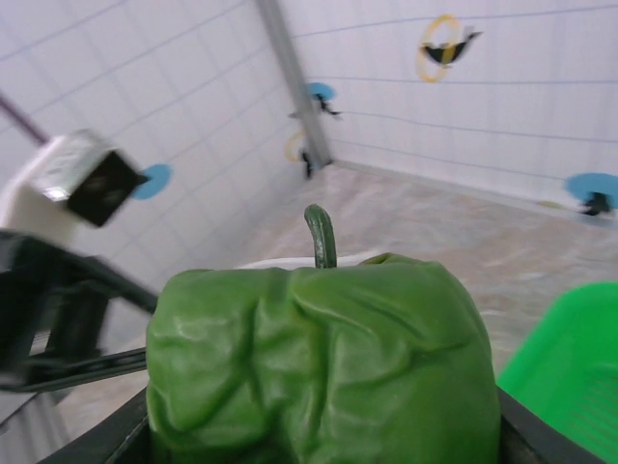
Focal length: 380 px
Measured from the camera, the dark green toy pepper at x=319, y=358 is 6.4 centimetres away.
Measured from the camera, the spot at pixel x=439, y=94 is 62.0 centimetres away.
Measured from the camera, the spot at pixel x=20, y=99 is 52.3 centimetres away.
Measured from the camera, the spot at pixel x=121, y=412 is 6.4 centimetres away.
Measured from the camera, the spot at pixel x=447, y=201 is 67.1 centimetres away.
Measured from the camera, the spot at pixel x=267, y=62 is 77.5 centimetres away.
